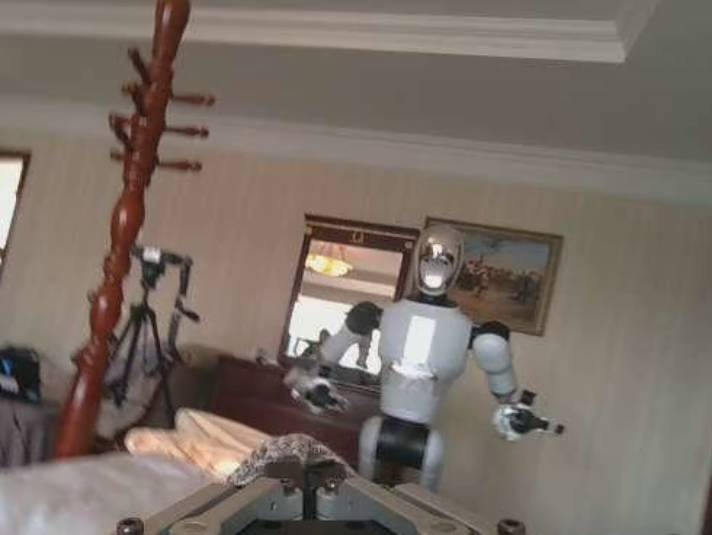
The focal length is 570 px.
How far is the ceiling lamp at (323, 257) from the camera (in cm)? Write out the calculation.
Real span ≈ 28.4 cm
Edge pixels: (308, 254), (350, 264)
Span in pixels = sqrt((350 - 308)^2 + (264 - 254)^2) = 43 px
Depth = focal length * real span / span in pixels = 570 * 28.4 / 43 = 376.5 cm
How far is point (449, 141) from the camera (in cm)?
355.7
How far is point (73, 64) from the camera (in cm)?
366.6
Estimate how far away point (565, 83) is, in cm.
270.3
